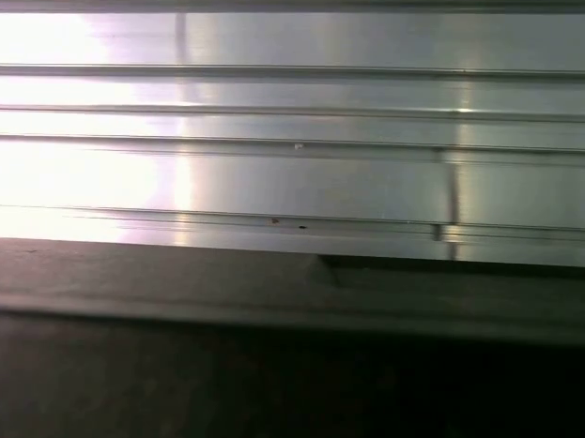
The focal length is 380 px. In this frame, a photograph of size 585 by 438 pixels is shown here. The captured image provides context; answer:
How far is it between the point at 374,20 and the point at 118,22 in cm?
13.8

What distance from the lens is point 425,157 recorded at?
0.209 meters

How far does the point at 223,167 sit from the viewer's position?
218mm

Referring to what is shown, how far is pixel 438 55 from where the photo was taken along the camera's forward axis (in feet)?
0.624

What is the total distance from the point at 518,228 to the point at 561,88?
0.074m

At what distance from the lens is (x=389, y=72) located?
0.192m

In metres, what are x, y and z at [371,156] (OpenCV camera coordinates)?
(0.045, -0.036, 0.212)

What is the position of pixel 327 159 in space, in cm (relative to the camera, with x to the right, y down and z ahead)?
(2.0, -3.4, 21.4)

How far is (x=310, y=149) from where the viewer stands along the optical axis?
21.4cm

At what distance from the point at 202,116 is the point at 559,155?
0.197m

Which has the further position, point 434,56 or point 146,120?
point 146,120

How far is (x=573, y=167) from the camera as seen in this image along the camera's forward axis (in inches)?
7.87

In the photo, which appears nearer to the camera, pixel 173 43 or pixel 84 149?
pixel 173 43

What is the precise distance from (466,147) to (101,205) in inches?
8.47

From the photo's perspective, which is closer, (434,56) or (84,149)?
(434,56)

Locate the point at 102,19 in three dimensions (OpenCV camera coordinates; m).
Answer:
(-0.104, -0.110, 0.205)

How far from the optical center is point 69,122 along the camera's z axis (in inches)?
8.47

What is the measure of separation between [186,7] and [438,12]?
13.4 centimetres

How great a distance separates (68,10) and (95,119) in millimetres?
60

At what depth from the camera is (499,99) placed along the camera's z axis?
188 millimetres

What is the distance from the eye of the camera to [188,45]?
201mm
